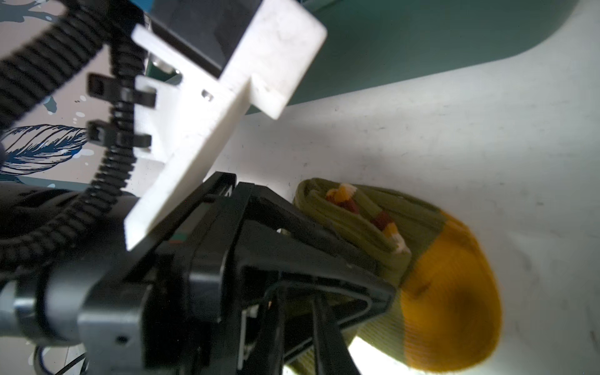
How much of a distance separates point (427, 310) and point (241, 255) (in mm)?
102

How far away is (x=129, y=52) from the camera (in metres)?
0.073

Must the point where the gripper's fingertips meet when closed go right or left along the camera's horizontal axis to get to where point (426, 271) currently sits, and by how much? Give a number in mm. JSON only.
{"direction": "right", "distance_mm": 68}

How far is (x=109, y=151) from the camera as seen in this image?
0.254ft

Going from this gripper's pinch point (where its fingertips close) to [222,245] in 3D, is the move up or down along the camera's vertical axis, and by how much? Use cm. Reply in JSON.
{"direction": "up", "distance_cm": 3.2}

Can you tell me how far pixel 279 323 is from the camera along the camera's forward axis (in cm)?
7.5

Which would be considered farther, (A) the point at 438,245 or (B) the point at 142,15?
(A) the point at 438,245

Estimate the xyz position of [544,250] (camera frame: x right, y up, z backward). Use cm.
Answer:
(11.1, -2.8, -9.4)

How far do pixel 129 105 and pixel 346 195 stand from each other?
10.9cm

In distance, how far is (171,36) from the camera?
62 millimetres

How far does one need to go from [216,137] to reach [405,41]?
10.1 centimetres

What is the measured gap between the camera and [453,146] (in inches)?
4.66

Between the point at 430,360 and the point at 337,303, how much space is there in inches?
2.02

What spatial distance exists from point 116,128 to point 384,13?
0.115 meters

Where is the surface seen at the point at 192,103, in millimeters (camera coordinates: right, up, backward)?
(-37, 26, -73)

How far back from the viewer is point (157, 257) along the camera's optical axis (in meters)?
0.062

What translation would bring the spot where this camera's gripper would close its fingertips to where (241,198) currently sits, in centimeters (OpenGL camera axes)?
(-2.7, 4.4, -0.6)

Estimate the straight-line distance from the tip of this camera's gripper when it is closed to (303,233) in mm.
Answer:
31

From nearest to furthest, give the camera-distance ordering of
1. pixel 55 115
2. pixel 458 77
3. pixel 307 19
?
pixel 307 19
pixel 458 77
pixel 55 115

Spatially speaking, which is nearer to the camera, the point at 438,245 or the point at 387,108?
the point at 438,245

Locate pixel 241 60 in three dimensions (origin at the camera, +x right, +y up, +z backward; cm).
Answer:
(-1.8, 3.6, -6.5)

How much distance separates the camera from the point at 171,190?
0.225ft

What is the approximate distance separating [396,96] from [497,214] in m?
0.085

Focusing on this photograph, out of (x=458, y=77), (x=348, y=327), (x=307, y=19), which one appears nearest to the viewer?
(x=307, y=19)

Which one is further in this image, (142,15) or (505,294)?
(505,294)

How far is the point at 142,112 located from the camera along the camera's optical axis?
7.7 centimetres

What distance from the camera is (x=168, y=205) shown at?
74mm
